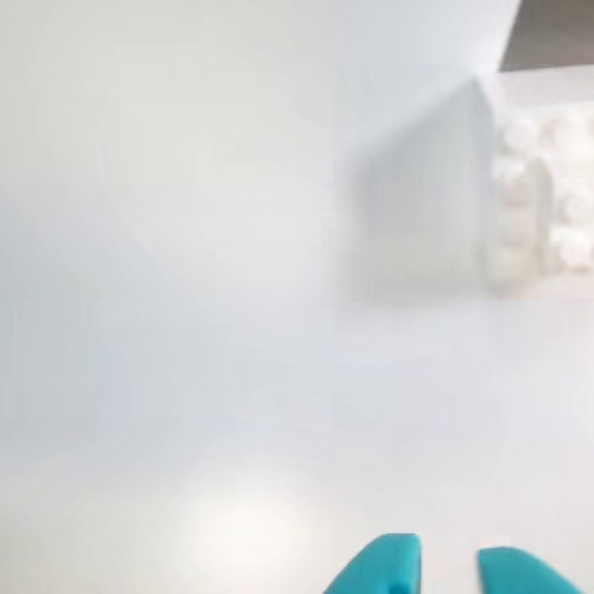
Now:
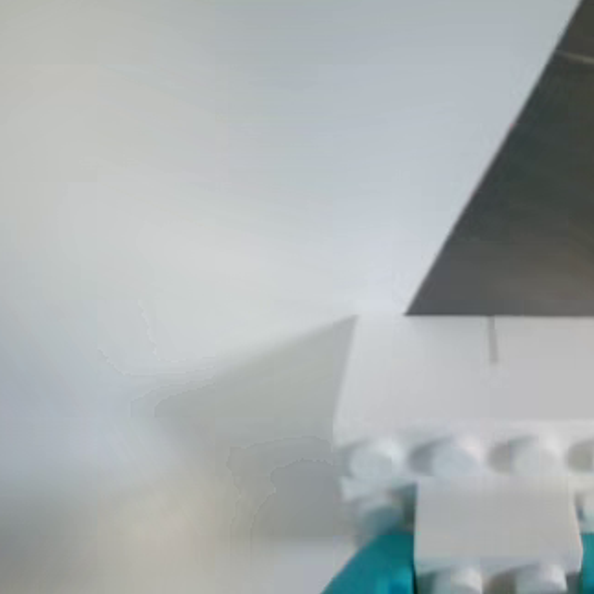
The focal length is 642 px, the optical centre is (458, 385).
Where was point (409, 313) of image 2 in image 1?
[501, 71]
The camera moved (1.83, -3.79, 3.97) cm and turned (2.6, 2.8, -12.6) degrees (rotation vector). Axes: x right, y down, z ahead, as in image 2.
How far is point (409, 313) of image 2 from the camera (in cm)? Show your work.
Match in image 1: (501, 71)
Lens distortion: small
Corrected for the turn = (501, 71) rotated by (-2.6, -2.8, 12.6) degrees = (532, 120)
Disparity in y = 120 - 313 = -193 px
Pixels from centre = 120 - 385 = -265 px
Depth = (focal length * move down - pixels from centre * move ahead) / disparity = (642 * (-3.79) - (-265) * 3.97) / (-193) = (-2433.18 - (-1052.05)) / (-193) = -1381.13 / (-193) = 7.2 cm
